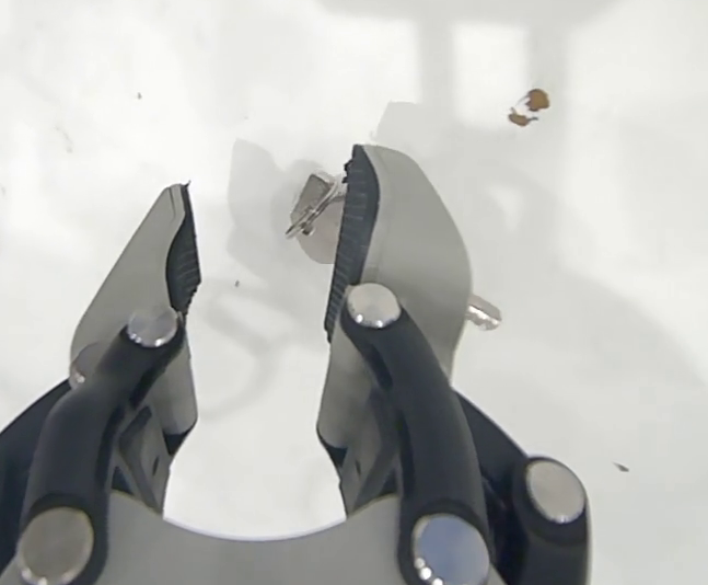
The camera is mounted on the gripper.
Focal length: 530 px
Checking: how far is the key at (314, 208) from the surface at (549, 129)?
1. 63 mm
2. 306 mm
3. 139 mm
Answer:
1
How far into the scene is the key at (314, 208), counting from the camera?
1. 309 mm
2. 147 mm
Answer:
2
Tell me which of the surface at (598, 35) and the surface at (234, 81) is more distant from the lens.
1. the surface at (234, 81)
2. the surface at (598, 35)
Answer:
1
Figure out whether the surface at (296, 89) or the surface at (161, 337) is nearer the camera.
1. the surface at (296, 89)
2. the surface at (161, 337)
Answer:
2
How far away from the viewer does the surface at (549, 129) sit?
1. 126 mm
2. 89 mm
Answer:
1
Camera distance of the surface at (639, 144)?
1. 220 mm
2. 39 mm
3. 69 mm
4. 123 mm
Answer:
4
Depth estimate for the surface at (425, 90), please.
1. 219 mm
2. 126 mm
Answer:
2
